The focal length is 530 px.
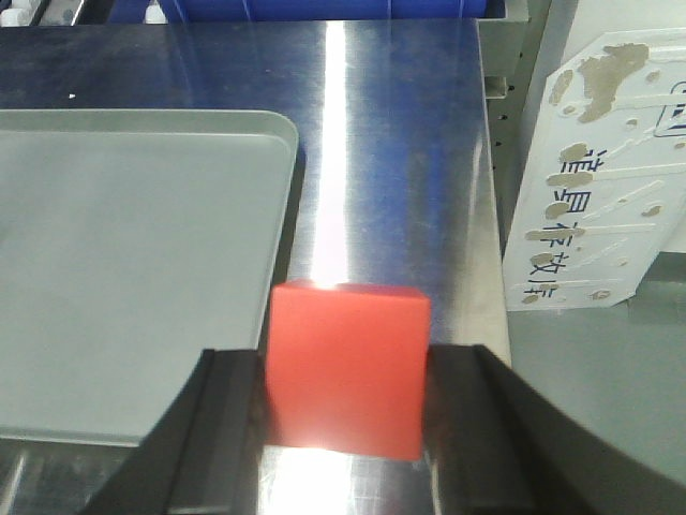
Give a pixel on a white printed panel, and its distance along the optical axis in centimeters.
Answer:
(600, 182), 86.0 centimeters

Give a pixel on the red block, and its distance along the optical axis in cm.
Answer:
[348, 334], 10.2 cm

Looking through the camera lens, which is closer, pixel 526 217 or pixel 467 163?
pixel 467 163

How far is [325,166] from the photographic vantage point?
38.8cm

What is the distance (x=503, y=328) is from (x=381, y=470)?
0.10 metres

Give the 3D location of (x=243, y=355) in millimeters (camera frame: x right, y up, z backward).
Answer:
(-19, -23, -103)

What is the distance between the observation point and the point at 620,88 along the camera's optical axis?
0.73 meters

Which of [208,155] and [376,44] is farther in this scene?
[376,44]

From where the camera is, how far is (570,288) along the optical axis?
3.532 feet

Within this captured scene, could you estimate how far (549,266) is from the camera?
1028 millimetres

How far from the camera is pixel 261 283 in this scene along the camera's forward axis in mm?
326

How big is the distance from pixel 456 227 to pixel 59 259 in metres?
0.26

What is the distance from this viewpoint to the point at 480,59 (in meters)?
0.45

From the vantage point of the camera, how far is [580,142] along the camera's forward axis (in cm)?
79.9

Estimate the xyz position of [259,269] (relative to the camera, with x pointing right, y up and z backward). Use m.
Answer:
(-0.050, -0.020, -0.332)

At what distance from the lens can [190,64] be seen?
1.568ft

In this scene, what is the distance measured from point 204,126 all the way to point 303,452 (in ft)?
0.82

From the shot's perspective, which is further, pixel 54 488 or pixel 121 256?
pixel 121 256

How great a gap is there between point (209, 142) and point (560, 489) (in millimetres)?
376
